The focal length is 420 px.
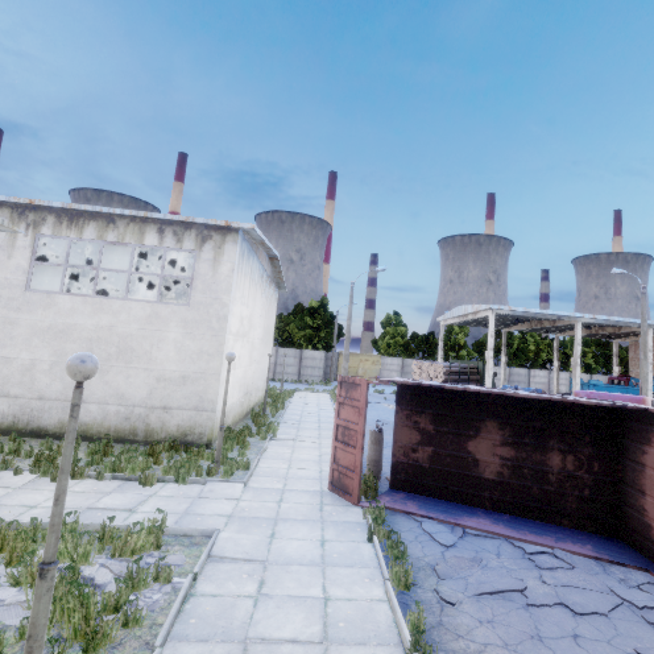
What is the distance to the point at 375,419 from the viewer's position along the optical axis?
25.1 meters

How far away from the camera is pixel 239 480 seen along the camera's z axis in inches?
463

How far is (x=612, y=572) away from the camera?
797 centimetres

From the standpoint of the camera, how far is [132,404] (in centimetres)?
1552

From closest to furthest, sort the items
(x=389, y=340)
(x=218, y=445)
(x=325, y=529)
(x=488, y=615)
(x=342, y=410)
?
(x=488, y=615), (x=325, y=529), (x=342, y=410), (x=218, y=445), (x=389, y=340)

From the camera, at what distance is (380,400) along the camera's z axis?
3654cm

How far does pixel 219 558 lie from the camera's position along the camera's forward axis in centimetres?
775

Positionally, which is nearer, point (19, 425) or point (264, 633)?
point (264, 633)

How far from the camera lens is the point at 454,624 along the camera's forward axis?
6243 mm

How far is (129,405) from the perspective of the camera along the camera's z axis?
1551 cm

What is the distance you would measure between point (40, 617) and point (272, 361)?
44.0 m

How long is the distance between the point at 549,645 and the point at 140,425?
13.5 meters

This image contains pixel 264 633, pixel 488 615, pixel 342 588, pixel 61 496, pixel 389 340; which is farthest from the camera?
pixel 389 340

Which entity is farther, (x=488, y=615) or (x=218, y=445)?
(x=218, y=445)

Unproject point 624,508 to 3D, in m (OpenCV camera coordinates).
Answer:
(6.62, 4.02, 9.14)

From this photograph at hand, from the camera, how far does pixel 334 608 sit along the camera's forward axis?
6.52 meters

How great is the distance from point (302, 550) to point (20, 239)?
14.7m

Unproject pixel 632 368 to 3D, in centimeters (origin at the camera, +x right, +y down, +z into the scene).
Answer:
(3282, 446, 4304)

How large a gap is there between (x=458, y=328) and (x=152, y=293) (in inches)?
1707

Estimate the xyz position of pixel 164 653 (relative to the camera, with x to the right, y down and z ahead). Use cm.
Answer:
(-191, 387, 550)

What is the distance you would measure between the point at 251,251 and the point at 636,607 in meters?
16.7

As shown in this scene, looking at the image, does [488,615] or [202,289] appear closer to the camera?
[488,615]

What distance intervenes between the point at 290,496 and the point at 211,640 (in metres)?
5.47
